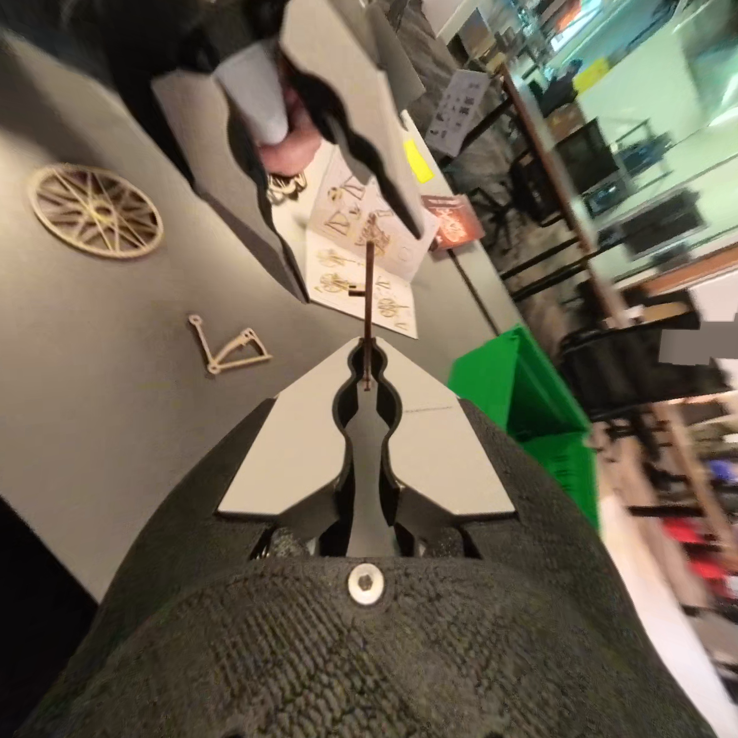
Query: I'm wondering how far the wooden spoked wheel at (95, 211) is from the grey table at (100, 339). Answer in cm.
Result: My estimate is 9.0 centimeters.
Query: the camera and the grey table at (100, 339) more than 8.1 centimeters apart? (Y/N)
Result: Y
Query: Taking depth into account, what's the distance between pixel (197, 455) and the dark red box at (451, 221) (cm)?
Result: ~54.4 centimeters
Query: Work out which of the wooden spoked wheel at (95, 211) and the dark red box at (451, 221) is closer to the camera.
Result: The wooden spoked wheel is closest.
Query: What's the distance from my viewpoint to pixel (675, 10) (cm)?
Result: Around 404.4 centimeters.
